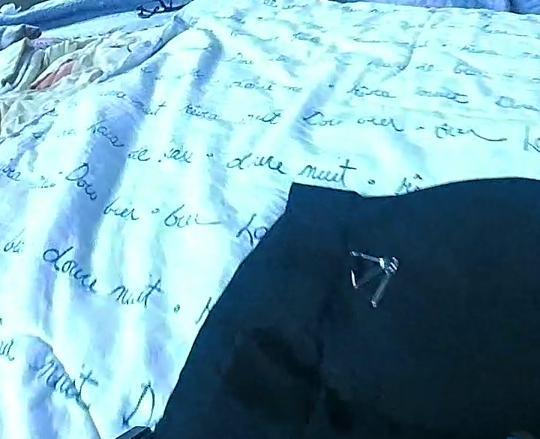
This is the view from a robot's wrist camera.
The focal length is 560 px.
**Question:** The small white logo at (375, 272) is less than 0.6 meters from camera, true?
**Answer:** Yes.

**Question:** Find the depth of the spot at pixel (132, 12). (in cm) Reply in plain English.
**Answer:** From the viewpoint of this photo, the spot at pixel (132, 12) is 119.6 centimeters away.

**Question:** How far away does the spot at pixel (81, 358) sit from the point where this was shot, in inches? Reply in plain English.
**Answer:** Seen from the camera, the spot at pixel (81, 358) lies at a depth of 10.9 inches.

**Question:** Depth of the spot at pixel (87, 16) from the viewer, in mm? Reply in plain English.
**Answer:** Relative to the camera, the spot at pixel (87, 16) sits at a depth of 1260 millimeters.

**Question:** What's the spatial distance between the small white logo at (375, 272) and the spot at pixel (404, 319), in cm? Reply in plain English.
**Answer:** A string stretched from the small white logo at (375, 272) to the spot at pixel (404, 319) would measure 3.5 centimeters.

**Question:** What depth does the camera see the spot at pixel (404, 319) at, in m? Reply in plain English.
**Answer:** In camera coordinates, the spot at pixel (404, 319) has a depth of 0.234 meters.

